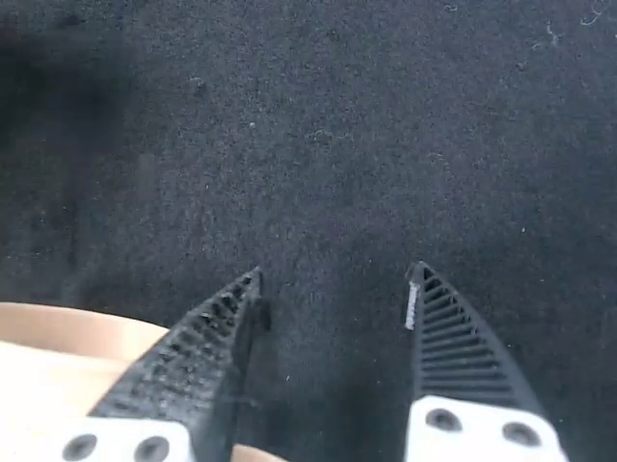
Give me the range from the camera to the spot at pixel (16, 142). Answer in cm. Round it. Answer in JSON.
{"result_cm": 20}
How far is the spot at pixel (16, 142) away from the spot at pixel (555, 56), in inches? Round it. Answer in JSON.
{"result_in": 10}
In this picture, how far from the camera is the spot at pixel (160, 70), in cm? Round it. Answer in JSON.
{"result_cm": 21}
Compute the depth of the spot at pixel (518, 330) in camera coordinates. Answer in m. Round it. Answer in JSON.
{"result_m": 0.18}
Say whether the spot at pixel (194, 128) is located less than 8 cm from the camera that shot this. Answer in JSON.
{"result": false}
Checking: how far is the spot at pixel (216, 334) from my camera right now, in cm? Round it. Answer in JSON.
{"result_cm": 10}
